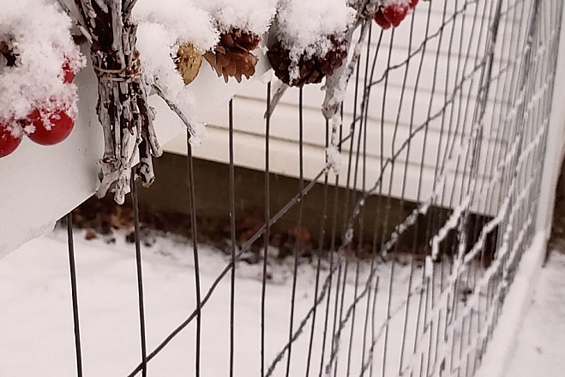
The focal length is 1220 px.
the red berry cluster at (30, 125) or the pine cone at (306, 62) farther away ... the pine cone
point (165, 75) camera range ... 59.0 centimeters
point (287, 33) camera depth ... 71.6 centimeters
depth at the twig garland at (116, 68) ... 54.1 centimeters
estimated depth of point (189, 48) ... 61.1 centimeters
point (125, 101) z distance from camera ... 55.8 centimeters
d(the pine cone at (306, 62), the twig garland at (116, 68)) ... 21.0 centimeters
direct distance point (165, 75)–the red berry cluster at (30, 125) ... 10.2 centimeters
